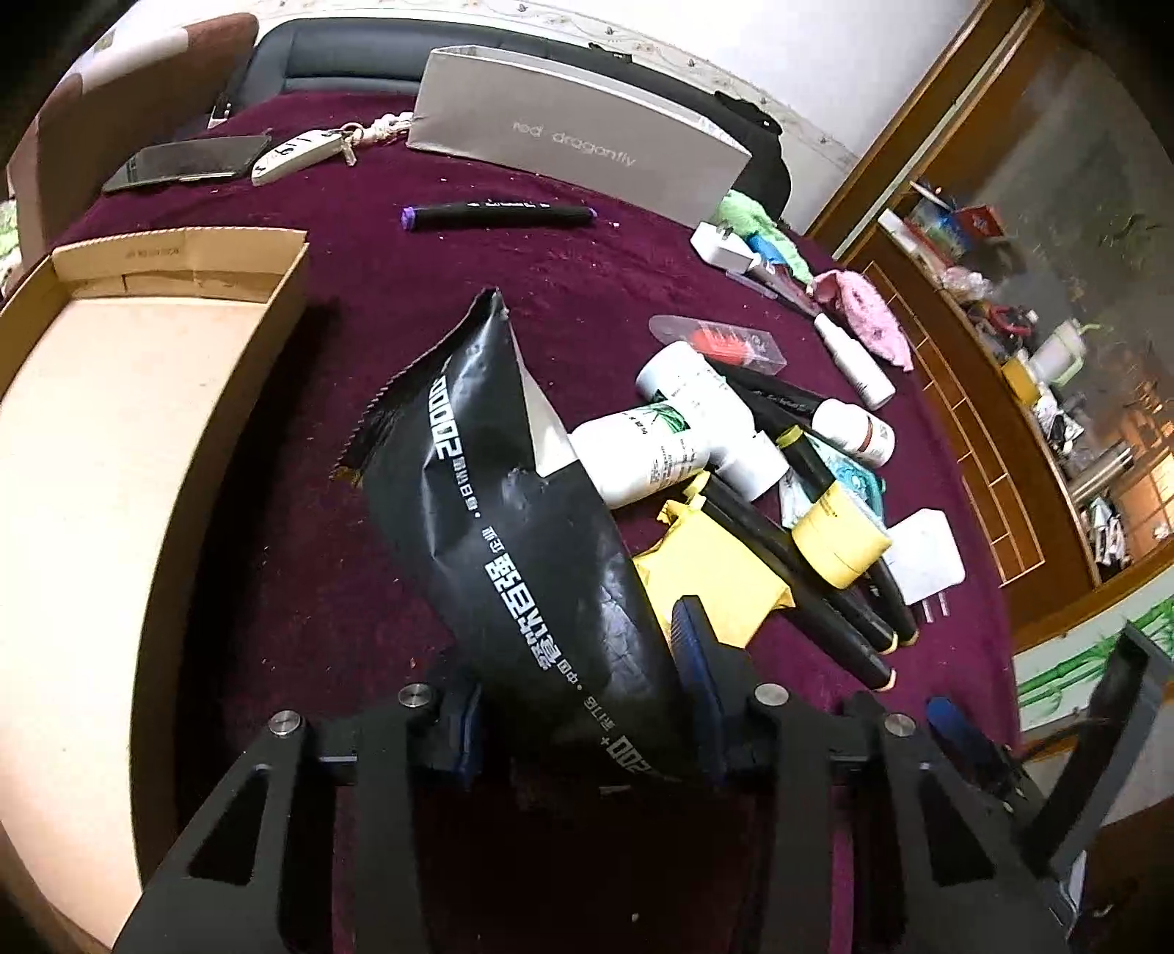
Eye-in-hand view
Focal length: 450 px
Vertical direction in the photo, the cardboard box at column 572, row 120 to the black pouch: down.
Since the cardboard box at column 572, row 120 won't move, the purple cloth at column 307, row 621 must go to the right in the image to meet it.
the depth move for the purple cloth at column 307, row 621 to reach the cardboard box at column 572, row 120, relative to the camera, is farther
In distance from the camera, the black pouch compared with the cardboard box at column 572, row 120 is closer.
The answer for where the purple cloth at column 307, row 621 is vertically in the image relative to the cardboard box at column 572, row 120 is down.
Left/right direction to push the purple cloth at column 307, row 621 to the black pouch: right.
